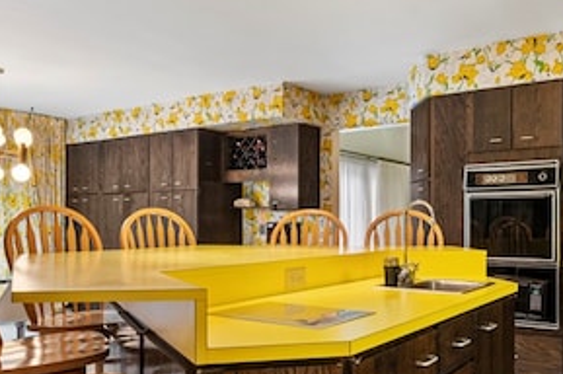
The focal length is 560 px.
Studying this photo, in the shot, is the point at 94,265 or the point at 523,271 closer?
the point at 94,265

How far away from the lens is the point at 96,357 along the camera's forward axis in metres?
2.06

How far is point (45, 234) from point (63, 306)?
1.28 ft

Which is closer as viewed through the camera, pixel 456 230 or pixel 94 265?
pixel 94 265

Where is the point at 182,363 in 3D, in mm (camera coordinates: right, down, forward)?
(-212, 395, 1274)

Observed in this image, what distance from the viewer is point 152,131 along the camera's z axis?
6596mm

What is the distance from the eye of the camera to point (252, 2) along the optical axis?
3464 millimetres

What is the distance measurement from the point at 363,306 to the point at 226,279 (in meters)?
0.43

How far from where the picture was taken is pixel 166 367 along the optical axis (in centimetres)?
140

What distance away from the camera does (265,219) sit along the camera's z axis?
6.11m

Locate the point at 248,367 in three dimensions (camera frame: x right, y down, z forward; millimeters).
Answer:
(-64, 387, 1201)

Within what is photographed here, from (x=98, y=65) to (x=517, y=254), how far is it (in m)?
3.66

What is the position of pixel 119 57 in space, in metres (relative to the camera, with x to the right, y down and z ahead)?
(-1.22, -0.99, 4.74)

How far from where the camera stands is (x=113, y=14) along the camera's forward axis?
379 centimetres

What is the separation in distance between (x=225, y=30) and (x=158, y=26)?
423 mm

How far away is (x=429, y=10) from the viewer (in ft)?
11.1

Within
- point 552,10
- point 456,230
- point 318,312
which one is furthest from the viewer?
point 456,230

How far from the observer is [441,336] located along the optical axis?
1.59 meters

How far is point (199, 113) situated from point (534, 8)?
3685 millimetres

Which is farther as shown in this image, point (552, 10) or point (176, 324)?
point (552, 10)

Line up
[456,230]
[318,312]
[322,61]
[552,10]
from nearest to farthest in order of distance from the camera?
[318,312], [552,10], [456,230], [322,61]

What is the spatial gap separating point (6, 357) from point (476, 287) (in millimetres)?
1674

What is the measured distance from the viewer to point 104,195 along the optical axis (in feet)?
23.1
